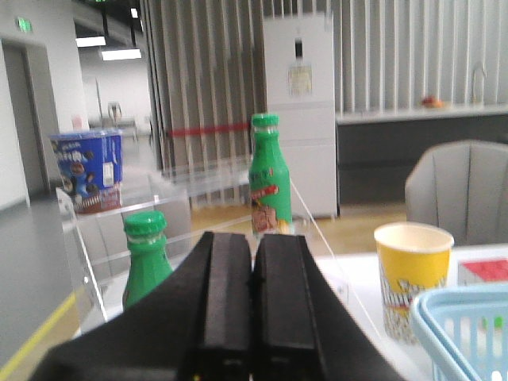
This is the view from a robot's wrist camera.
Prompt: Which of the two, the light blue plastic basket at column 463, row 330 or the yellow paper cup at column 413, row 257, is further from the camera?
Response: The yellow paper cup

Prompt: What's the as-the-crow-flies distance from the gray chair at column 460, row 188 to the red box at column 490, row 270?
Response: ~118.7 centimetres

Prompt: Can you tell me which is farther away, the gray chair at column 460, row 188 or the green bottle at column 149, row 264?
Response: The gray chair

